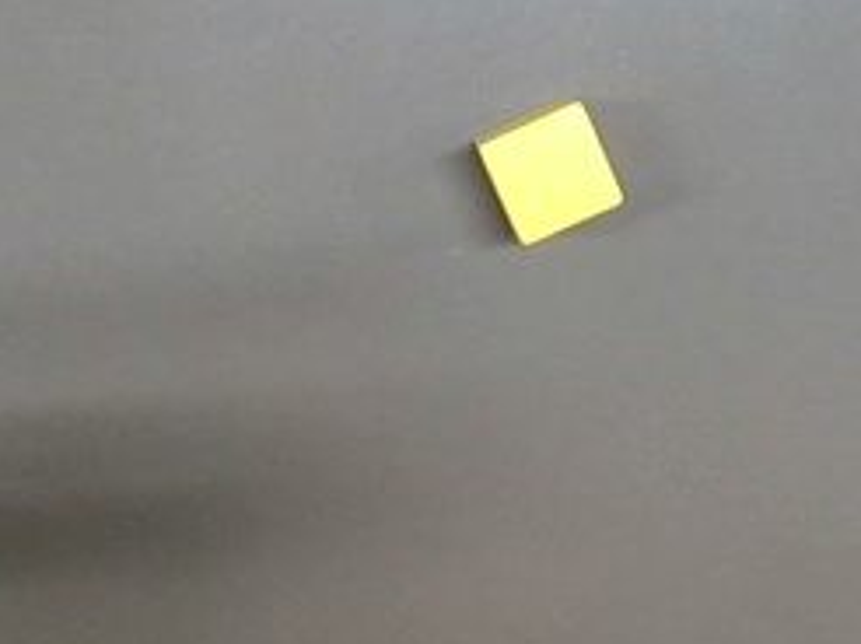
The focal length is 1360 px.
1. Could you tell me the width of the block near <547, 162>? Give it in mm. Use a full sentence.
Measured across, the block near <547, 162> comes to 53 millimetres.
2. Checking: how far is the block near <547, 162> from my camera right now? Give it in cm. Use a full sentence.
From the viewpoint of this photo, the block near <547, 162> is 61.5 centimetres away.
